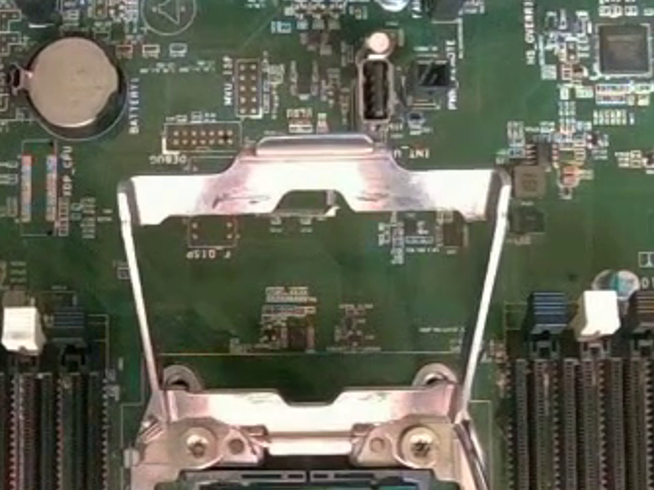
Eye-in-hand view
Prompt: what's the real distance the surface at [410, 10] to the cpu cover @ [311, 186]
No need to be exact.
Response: They're about 5cm apart.

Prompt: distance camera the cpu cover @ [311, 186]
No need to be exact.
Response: The camera is 16cm from the cpu cover @ [311, 186].

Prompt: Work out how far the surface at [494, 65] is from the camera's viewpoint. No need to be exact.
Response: Maybe 18cm.

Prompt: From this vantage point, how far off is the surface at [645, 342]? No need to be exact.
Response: I'd say 16cm.

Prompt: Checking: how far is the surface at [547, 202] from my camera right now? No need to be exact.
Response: About 18cm from the camera.

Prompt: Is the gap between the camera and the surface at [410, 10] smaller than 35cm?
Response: Yes.

